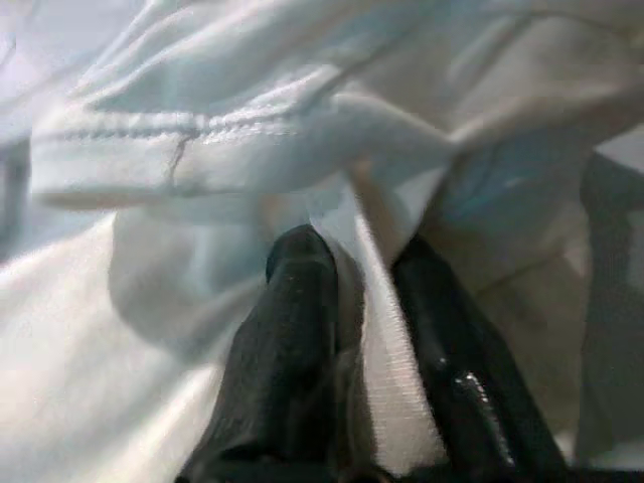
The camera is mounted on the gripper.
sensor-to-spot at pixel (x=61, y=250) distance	10.3 centimetres.
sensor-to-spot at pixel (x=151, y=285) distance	9.4 centimetres.
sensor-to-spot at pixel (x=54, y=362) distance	8.6 centimetres.
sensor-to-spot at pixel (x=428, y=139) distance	7.3 centimetres.
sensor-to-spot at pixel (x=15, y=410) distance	8.2 centimetres.
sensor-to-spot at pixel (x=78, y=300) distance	9.6 centimetres.
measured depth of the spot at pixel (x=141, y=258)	9.7 centimetres.
